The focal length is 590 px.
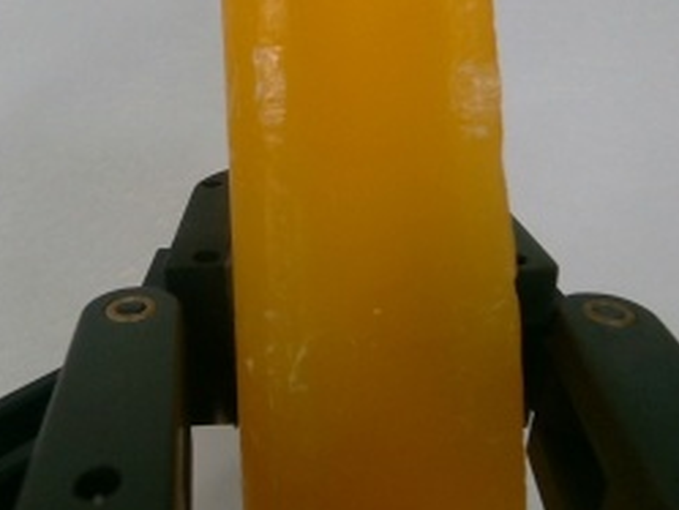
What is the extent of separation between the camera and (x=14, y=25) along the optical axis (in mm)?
177

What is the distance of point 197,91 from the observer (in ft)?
0.591

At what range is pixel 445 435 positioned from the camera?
7.3 centimetres

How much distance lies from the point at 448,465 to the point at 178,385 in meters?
0.034

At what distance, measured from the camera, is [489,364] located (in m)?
0.075

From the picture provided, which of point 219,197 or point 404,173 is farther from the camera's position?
point 219,197

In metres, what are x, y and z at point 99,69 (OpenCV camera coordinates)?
(-0.075, -0.058, 0.178)

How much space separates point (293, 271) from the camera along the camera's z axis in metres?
0.073

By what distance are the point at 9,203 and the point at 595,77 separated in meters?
0.188

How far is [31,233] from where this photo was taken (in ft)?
0.545

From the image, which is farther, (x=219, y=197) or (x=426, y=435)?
(x=219, y=197)

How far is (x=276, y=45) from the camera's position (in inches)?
2.89

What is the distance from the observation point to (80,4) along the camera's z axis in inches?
7.11

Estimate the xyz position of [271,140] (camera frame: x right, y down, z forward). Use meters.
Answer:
(-0.009, -0.014, 0.073)

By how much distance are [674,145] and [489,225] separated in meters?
0.153

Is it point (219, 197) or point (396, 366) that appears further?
point (219, 197)

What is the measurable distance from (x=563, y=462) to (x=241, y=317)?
0.146ft

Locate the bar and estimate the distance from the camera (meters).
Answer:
(372, 181), 0.074 meters
